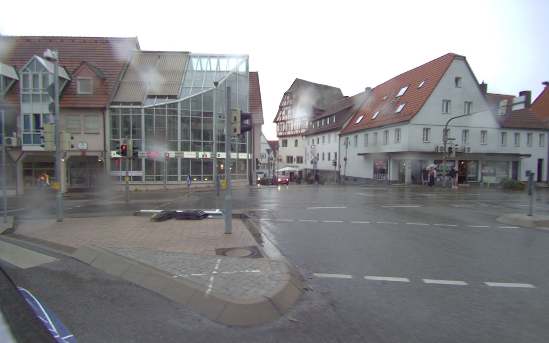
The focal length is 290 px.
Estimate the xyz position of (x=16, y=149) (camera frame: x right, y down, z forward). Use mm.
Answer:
(-18690, -1533, 21007)

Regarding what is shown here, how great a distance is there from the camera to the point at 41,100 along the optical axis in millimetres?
20490

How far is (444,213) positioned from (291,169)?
48.9 metres

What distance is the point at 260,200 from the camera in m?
13.7

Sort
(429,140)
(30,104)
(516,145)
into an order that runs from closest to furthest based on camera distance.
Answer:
(30,104) → (429,140) → (516,145)

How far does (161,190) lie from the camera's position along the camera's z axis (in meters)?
22.2

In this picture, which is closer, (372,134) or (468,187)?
(468,187)

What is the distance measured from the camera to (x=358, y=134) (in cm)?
3336

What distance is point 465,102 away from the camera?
89.3ft

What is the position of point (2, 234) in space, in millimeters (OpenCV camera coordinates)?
(-6817, 1582, 7264)

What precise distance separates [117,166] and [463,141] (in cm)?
3082

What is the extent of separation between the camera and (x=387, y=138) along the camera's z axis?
2874 centimetres

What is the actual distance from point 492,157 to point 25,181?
42.5 meters

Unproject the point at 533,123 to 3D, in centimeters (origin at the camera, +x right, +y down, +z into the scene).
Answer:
(2741, -475, 2964)

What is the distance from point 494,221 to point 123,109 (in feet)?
74.6

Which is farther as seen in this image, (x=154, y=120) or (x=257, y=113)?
(x=257, y=113)

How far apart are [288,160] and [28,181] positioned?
4704cm

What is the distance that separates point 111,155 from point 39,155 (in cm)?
531

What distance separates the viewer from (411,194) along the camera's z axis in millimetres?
25922

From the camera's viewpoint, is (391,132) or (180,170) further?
(391,132)

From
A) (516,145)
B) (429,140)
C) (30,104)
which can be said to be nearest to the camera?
(30,104)

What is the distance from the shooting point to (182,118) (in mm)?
22208

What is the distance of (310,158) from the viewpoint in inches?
1808
